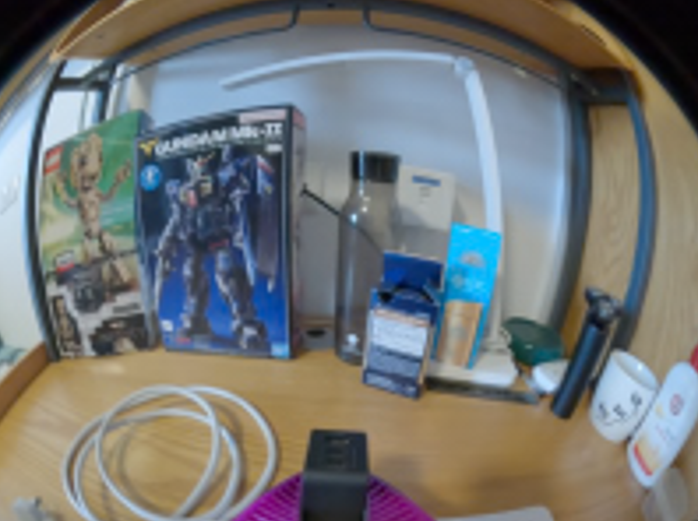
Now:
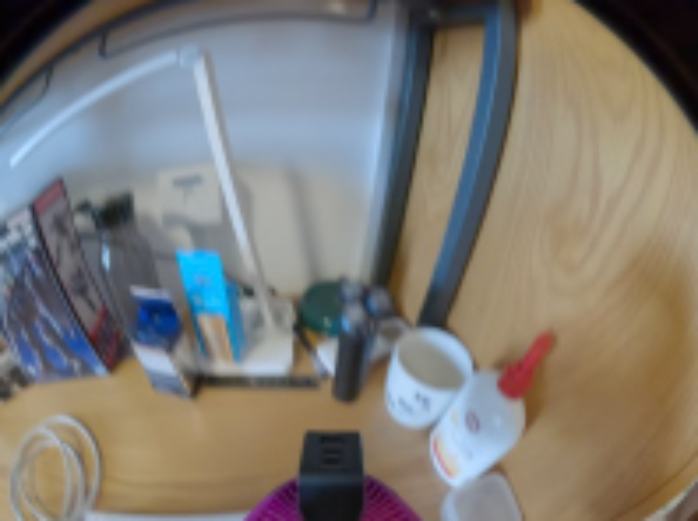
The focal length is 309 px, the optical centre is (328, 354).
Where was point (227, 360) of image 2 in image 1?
[458, 362]
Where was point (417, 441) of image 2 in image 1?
[616, 454]
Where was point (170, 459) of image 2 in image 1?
[397, 458]
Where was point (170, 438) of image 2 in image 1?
[393, 434]
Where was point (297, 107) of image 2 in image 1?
[505, 149]
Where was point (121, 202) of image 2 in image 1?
[387, 159]
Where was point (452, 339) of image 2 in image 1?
[640, 361]
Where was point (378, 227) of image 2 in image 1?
[561, 272]
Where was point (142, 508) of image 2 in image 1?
hidden
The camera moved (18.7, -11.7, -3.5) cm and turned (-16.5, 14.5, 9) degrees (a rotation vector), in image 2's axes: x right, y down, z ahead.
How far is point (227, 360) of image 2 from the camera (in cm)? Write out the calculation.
In image 1: (458, 362)
Lens distortion: too large to triangulate
Depth by eye ≈ 39.0 cm
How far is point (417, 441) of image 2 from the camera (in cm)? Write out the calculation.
In image 1: (616, 454)
Lens distortion: too large to triangulate
Depth by eye ≈ 36.1 cm
